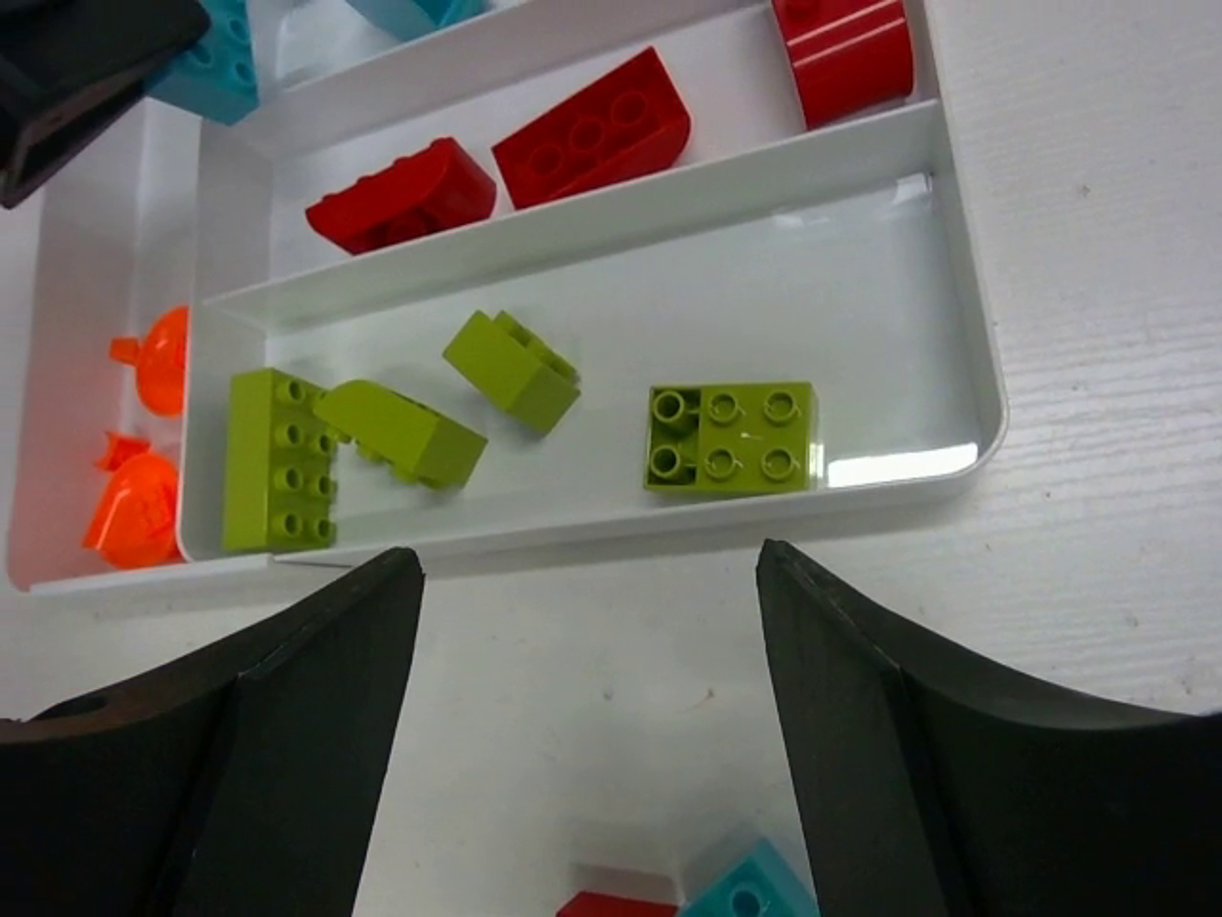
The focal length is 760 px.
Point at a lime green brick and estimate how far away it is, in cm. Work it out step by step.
Pixel: (281, 449)
Edge pixels: (228, 460), (331, 460)
Size in pixels = 331 - 228 = 103 px
Real size ≈ 3.5 cm
Distance = focal length · real size / size in pixels = 760 · 3.5 / 103 = 25.8 cm
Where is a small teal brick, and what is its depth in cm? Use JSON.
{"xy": [210, 81], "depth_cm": 25.1}
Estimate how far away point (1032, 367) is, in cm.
21.0
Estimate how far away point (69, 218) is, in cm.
32.5
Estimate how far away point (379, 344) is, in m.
0.29
